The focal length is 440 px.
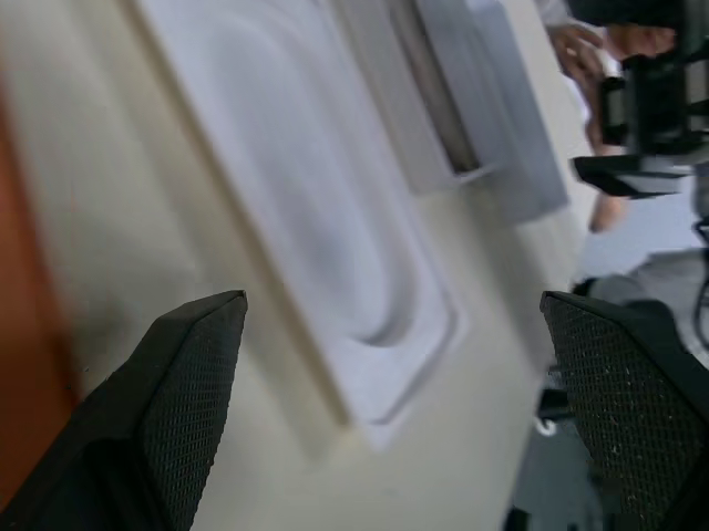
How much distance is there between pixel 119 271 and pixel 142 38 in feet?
0.238

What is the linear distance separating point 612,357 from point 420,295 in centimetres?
12.6

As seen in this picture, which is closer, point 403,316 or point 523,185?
point 403,316

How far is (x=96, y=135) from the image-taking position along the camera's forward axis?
0.363ft

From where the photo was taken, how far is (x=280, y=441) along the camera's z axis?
0.412 ft

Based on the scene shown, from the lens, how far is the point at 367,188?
0.192 m

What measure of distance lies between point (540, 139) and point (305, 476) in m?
0.310

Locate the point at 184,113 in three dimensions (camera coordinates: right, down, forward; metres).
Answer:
(-0.051, -0.046, 0.131)

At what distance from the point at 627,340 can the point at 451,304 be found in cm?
15.0

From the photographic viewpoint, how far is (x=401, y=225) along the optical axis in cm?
20.5

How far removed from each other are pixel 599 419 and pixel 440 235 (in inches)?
6.34

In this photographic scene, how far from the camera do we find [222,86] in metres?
0.142

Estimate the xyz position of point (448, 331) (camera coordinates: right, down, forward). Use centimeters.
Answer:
(4.5, 3.2, 21.0)

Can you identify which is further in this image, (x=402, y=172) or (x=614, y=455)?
(x=402, y=172)

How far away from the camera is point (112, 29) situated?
12.1cm

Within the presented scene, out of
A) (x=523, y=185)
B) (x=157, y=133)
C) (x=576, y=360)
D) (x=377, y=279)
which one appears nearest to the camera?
(x=576, y=360)

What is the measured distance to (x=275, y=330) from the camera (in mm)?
133

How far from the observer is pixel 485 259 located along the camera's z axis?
27.3 cm

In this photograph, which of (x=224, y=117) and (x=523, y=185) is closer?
(x=224, y=117)

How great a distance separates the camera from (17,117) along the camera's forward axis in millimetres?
97

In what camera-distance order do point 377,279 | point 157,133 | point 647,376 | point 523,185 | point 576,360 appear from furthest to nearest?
point 523,185, point 377,279, point 157,133, point 576,360, point 647,376

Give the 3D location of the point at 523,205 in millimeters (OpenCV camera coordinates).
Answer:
(119, -43, 308)

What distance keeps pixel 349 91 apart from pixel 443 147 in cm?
8.3
